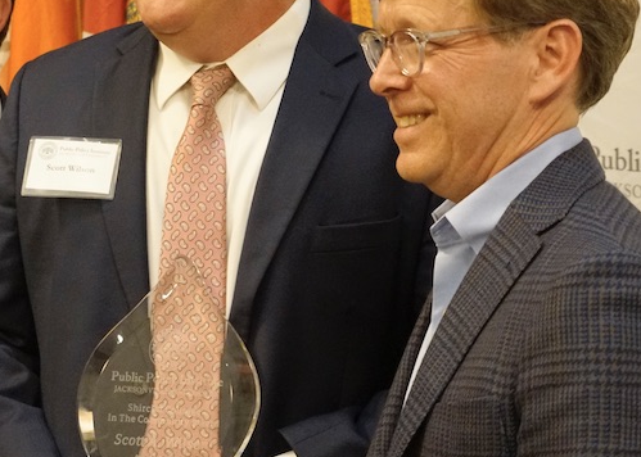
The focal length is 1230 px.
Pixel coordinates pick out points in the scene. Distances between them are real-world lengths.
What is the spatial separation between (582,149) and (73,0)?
6.32ft

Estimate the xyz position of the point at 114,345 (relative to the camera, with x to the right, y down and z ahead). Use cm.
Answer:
(-24, 14, 146)

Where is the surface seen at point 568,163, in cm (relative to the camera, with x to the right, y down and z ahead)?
(25, -7, 124)

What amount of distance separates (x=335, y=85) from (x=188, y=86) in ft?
0.66

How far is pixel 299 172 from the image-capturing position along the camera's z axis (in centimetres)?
155

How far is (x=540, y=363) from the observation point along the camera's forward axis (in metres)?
1.08

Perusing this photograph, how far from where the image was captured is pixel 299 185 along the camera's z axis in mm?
1540

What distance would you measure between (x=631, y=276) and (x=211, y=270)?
0.62 metres

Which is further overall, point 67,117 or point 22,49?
point 22,49

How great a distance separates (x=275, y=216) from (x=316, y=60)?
0.81ft

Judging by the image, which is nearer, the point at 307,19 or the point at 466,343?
the point at 466,343

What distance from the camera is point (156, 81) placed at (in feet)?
5.57

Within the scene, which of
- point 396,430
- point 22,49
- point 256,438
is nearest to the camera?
point 396,430

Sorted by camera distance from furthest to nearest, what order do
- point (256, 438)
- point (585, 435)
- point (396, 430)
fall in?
point (256, 438), point (396, 430), point (585, 435)

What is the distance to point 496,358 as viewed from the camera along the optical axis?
3.72 ft

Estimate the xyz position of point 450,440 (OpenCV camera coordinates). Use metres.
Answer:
(0.12, 0.20, 1.15)

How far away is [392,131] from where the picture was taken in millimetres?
1618

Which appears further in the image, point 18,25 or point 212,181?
point 18,25

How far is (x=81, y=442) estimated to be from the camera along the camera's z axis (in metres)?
1.52

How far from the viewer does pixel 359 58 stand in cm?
168

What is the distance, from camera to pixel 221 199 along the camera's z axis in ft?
5.12

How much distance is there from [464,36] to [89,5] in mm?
1759

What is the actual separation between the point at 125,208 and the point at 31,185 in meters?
0.14
